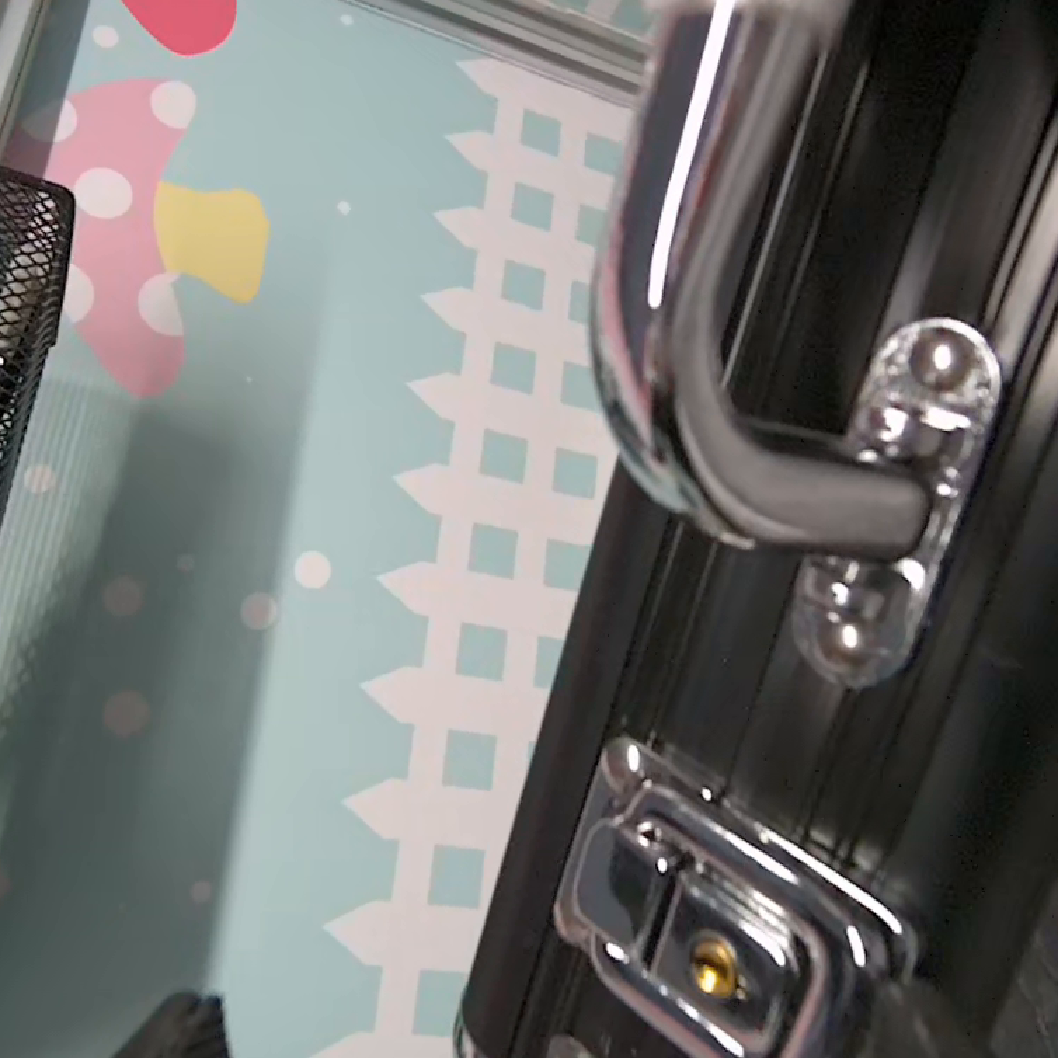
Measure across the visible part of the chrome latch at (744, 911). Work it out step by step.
Real size ≈ 2.7 cm
Edge pixels: (658, 1030), (794, 842)
Apparent size = √((794 - 658)² + (1030 - 842)²) = 232 px
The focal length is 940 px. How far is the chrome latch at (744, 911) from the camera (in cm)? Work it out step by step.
Depth = focal length · real size / apparent size = 940 · 2.7 / 232 = 10.9 cm
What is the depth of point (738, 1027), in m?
0.103
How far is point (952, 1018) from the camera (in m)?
0.081
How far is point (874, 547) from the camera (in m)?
0.091
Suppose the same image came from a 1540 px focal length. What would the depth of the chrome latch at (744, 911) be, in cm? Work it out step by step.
Depth = focal length · real size / apparent size = 1540 · 2.7 / 232 = 17.9 cm
